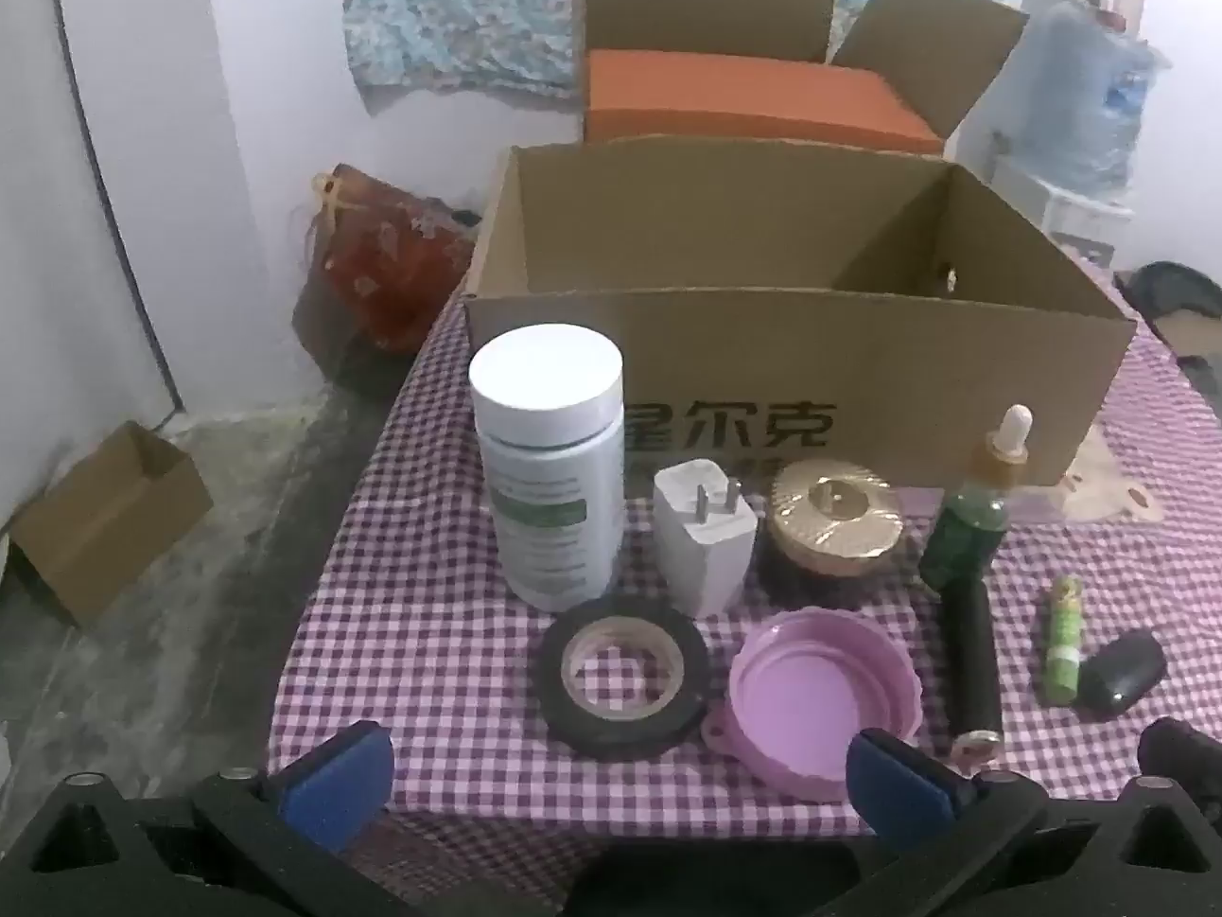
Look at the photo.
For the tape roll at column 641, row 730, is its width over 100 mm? No
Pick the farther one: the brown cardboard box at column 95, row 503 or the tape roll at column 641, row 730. The brown cardboard box is further away.
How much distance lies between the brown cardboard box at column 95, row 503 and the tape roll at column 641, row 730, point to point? Estimated: 108.6 cm.
